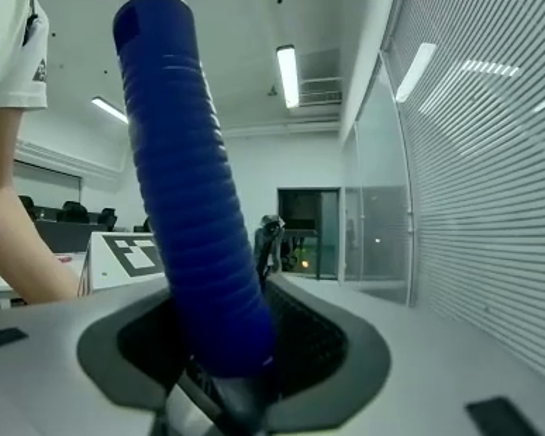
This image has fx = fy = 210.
**Question:** Where in the image can you see the blue grip?
**Answer:** <188, 204>

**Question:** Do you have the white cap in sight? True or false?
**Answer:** false

